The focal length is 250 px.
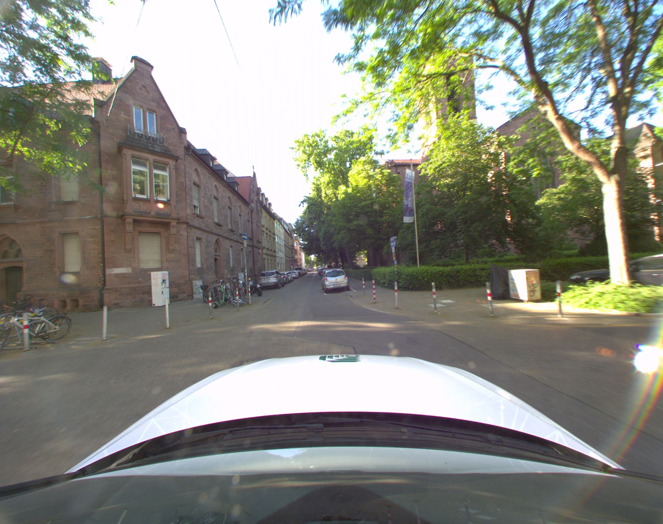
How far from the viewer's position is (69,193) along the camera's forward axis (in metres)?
12.7

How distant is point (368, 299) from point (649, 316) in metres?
8.14

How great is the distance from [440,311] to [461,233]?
1001 cm

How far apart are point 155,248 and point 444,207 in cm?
1823

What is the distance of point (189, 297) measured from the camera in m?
14.7

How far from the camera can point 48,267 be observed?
1249cm

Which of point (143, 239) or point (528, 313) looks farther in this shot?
point (143, 239)

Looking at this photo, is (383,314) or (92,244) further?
(92,244)

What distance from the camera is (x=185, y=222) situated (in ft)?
48.4

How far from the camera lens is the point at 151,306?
42.4 feet

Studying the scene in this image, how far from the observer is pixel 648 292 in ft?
23.1

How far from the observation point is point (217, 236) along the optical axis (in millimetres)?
19898

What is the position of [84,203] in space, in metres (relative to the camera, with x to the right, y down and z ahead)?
(-12.63, -2.83, 12.47)

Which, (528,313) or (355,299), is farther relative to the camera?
(355,299)

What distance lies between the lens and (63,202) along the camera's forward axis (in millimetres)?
12728

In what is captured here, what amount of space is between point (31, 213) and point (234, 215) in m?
13.3

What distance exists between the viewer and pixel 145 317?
10.0 meters

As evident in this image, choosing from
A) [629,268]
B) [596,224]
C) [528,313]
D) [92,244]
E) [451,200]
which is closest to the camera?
[528,313]

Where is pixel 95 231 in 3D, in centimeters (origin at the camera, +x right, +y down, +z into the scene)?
(-1205, -143, 1244)

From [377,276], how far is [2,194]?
20.9m

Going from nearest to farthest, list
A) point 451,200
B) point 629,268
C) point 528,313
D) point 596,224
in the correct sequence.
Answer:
point 528,313 → point 629,268 → point 451,200 → point 596,224

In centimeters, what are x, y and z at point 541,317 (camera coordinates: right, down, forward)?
(545, 150, 658)

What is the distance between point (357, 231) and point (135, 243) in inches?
629
